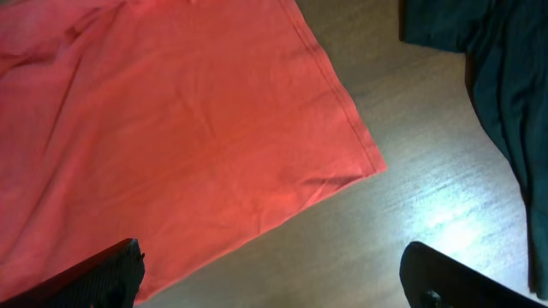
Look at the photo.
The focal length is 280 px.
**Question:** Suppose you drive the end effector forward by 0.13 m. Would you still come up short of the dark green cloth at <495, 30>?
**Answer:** Yes.

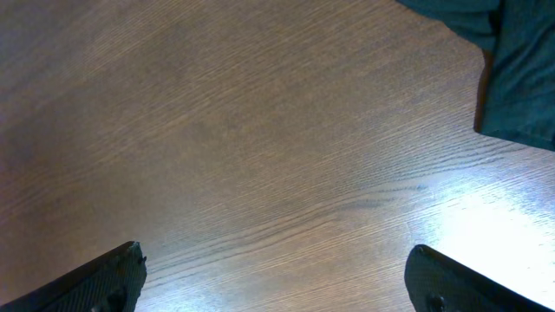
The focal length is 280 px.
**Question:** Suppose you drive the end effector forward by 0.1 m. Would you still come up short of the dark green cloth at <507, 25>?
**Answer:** Yes.

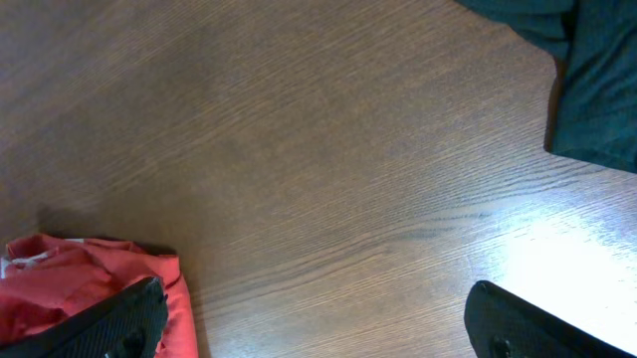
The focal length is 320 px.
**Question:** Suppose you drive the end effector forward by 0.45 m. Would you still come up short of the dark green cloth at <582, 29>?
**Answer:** No.

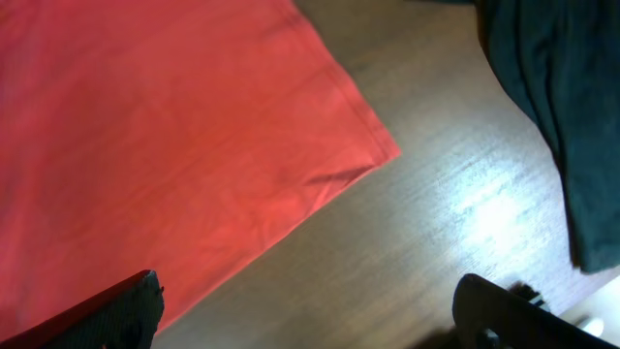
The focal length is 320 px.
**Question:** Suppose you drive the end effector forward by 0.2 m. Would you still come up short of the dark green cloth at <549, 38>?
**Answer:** Yes.

